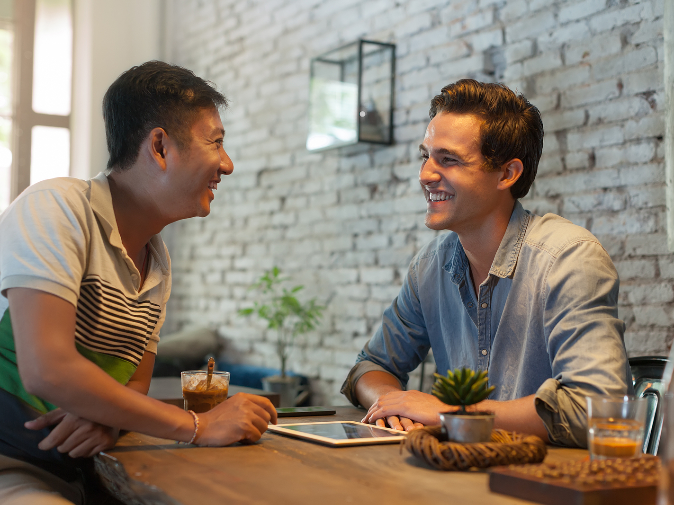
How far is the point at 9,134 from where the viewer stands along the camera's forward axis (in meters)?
5.52

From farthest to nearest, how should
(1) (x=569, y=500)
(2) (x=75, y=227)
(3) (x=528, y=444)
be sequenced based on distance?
(2) (x=75, y=227) > (3) (x=528, y=444) > (1) (x=569, y=500)

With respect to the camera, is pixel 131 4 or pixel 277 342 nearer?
pixel 277 342

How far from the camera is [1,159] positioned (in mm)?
5469

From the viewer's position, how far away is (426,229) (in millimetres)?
3375

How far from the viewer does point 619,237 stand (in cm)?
252

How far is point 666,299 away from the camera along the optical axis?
2.38m

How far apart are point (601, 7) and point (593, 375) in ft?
5.67

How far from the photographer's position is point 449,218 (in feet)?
6.12

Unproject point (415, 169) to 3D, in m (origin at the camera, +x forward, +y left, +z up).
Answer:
(3.45, -0.38, 0.40)

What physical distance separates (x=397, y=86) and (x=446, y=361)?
2.01 metres

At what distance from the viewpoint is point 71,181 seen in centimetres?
150

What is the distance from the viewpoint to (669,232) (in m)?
2.32

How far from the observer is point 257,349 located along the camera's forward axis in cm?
457

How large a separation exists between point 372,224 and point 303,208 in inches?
26.6

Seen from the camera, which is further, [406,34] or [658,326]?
[406,34]

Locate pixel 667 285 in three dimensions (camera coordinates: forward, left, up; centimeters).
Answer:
(238, -110, -11)

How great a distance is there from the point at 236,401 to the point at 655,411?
3.51ft

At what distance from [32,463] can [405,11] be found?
2872mm

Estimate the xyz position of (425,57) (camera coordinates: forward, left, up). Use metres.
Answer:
(3.41, -0.42, 0.94)

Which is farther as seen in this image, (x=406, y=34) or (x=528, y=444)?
(x=406, y=34)

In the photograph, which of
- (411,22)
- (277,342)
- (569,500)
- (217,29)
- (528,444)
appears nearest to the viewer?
(569,500)

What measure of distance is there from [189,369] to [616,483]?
14.4 ft
